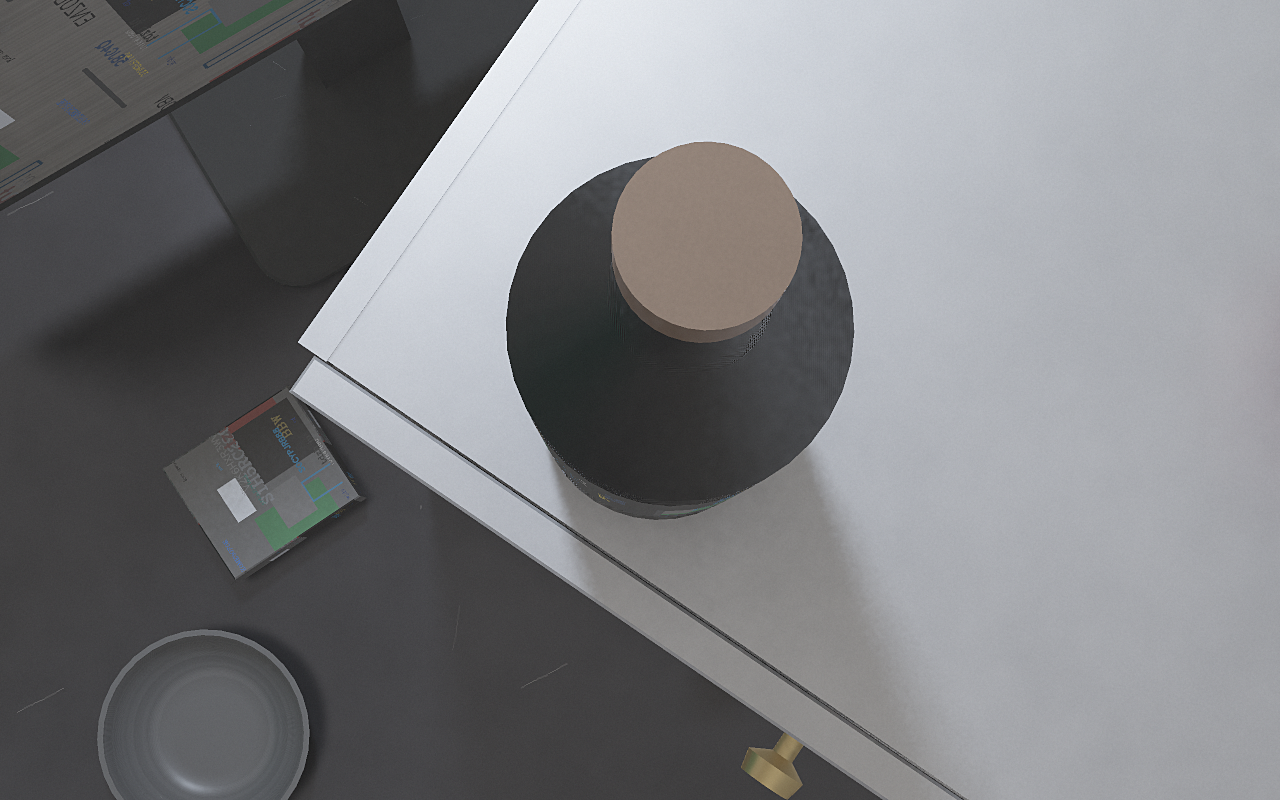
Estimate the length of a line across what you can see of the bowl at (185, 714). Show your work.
True size ≈ 10.9 cm
Opposite edges: (100, 714), (307, 714)
Apparent size = 307 - 100 = 207 px
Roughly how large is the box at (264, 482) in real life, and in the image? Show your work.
True size ≈ 8.2 cm
Opposite edges: (200, 525), (328, 440)
Apparent size = √((328 - 200)² + (525 - 440)²) = 154 px
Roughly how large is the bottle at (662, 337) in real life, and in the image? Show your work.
True size ≈ 7.4 cm
Opposite edges: (527, 410), (832, 246)
Apparent size = √((832 - 527)² + (410 - 246)²) = 346 px
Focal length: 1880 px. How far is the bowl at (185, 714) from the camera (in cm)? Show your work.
Distance = focal length × true size / apparent size = 1880 × 10.9 / 207 = 99.0 cm
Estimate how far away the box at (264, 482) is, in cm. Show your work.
Distance = focal length × true size / apparent size = 1880 × 8.2 / 154 = 100.1 cm
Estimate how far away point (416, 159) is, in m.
1.046
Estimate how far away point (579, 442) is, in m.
0.398
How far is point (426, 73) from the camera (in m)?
1.050
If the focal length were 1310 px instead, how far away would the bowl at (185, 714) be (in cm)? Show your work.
Distance = focal length × true size / apparent size = 1310 × 10.9 / 207 = 69.0 cm
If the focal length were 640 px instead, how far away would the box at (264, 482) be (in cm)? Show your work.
Distance = focal length × true size / apparent size = 640 × 8.2 / 154 = 34.1 cm
